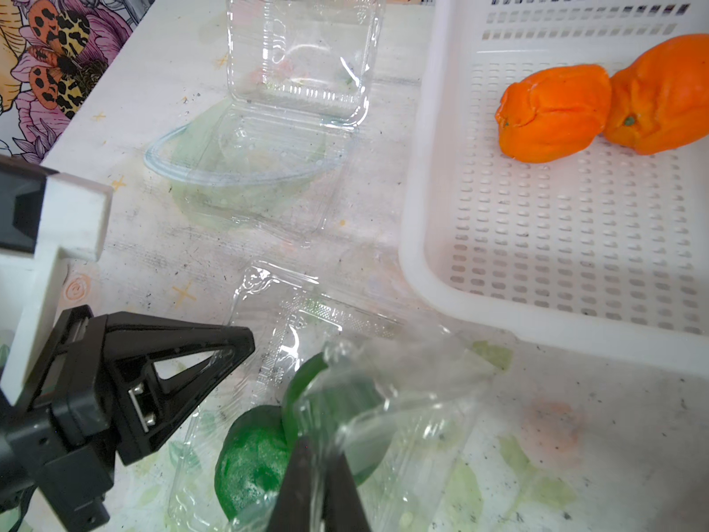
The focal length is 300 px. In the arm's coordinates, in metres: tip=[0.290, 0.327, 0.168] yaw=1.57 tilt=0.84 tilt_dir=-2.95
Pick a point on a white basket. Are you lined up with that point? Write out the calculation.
White basket: at (590, 252)
Going straight down, the gripper lands at: (316, 447)
Offset right in the image ≈ 0.197 m
Offset up in the image ≈ 0.121 m
Image right, in the arm's axes = (cos(yaw), sin(yaw)) = (cos(1.57), sin(1.57)) = (0.001, 1.000)
Image up, in the arm's axes = (-sin(yaw), cos(yaw)) = (-1.000, 0.001)
Move = offset right * image right + offset up * image up = 0.197 * (0.001, 1.000) + 0.121 * (-1.000, 0.001) = (-0.121, 0.197) m
New position = tip + move = (0.290, 0.327) + (-0.121, 0.197) = (0.169, 0.524) m
Length of the move = sqrt((-0.121)^2 + 0.197^2) = 0.231 m
Lined up (within 0.02 m)? 0.231 >= 0.02, so no
